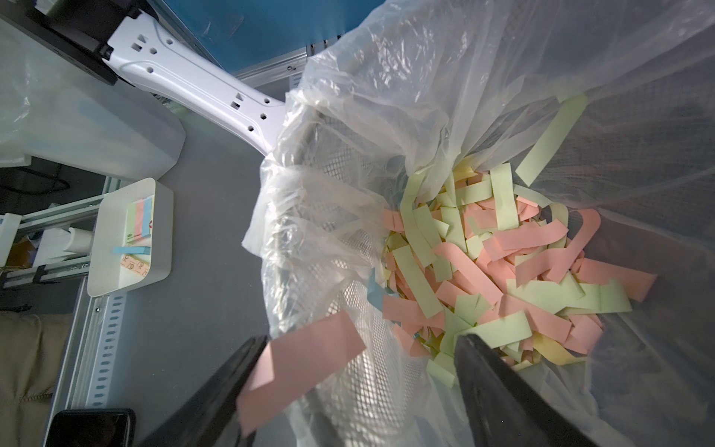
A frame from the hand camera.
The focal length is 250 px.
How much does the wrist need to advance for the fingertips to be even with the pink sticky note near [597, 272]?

10.6 centimetres.

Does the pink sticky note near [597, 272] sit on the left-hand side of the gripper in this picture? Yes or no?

No.

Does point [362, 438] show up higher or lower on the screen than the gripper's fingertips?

Lower.

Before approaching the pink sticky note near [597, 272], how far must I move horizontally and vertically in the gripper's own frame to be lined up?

Right by 20.1 centimetres, then down by 5.2 centimetres.

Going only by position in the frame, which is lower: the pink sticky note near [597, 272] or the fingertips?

The fingertips.

